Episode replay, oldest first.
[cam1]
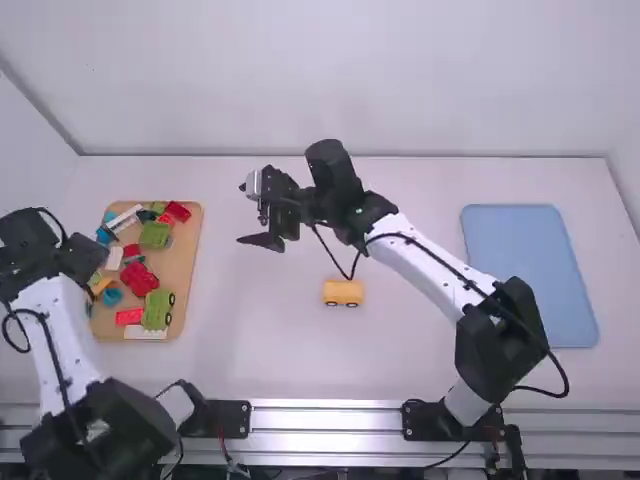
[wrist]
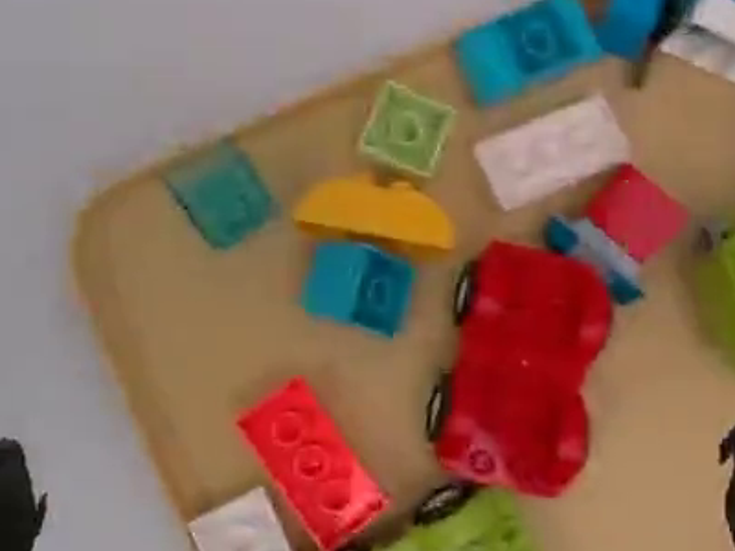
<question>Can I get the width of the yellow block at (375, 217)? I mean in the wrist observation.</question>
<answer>Approx. 2.3 cm</answer>
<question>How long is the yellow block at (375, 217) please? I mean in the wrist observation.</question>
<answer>Approx. 6.2 cm</answer>
